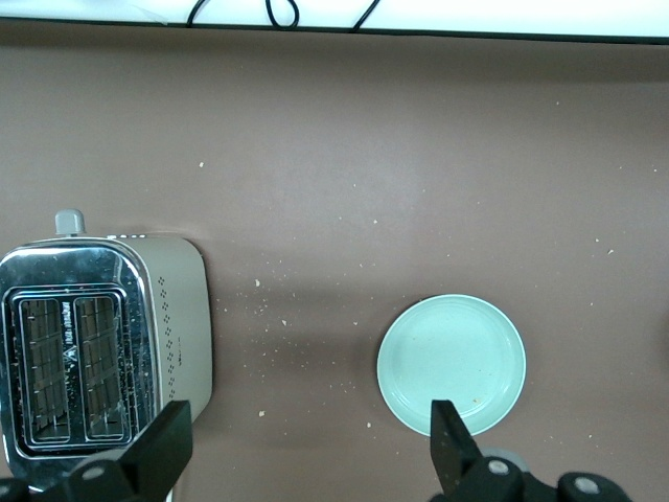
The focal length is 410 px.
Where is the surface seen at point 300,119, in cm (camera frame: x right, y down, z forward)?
(-5.0, -18.2, 54.3)

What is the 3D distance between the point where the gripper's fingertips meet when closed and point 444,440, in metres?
0.057

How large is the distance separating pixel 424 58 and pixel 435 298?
0.321 metres

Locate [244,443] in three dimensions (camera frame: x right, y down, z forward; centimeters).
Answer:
(-13.4, 26.8, 57.3)

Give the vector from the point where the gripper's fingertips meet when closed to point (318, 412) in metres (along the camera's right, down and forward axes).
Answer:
(-0.017, 0.159, 0.404)

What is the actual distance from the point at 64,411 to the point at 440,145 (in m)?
0.538

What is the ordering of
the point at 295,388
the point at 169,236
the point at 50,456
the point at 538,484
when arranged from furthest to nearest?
the point at 295,388
the point at 169,236
the point at 50,456
the point at 538,484

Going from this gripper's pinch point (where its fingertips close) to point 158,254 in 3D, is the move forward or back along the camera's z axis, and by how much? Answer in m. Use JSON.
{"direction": "forward", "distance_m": 0.260}

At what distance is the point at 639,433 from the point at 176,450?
0.669m

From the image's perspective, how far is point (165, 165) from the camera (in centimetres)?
54.8

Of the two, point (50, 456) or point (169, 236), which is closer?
point (50, 456)

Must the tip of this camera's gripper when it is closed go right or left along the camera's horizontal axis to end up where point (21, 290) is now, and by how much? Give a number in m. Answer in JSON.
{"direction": "left", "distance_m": 0.285}

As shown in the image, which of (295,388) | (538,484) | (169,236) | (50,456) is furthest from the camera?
(295,388)

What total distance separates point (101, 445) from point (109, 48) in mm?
492

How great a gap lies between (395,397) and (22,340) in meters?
0.431

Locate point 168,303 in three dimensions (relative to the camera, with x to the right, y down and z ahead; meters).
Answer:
(-0.176, 0.050, 0.419)

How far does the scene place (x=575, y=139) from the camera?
1.773 ft

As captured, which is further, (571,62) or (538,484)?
(571,62)

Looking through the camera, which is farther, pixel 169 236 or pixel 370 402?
pixel 370 402

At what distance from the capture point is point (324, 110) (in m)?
0.542

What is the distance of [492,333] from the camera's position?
549 mm

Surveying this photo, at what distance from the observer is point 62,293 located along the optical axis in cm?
37.4

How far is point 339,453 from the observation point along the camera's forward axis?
1.878 feet

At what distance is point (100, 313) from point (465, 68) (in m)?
0.529

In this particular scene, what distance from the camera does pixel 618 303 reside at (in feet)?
1.818

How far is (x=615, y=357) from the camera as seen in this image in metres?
0.559

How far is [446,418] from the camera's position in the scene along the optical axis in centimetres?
13.1
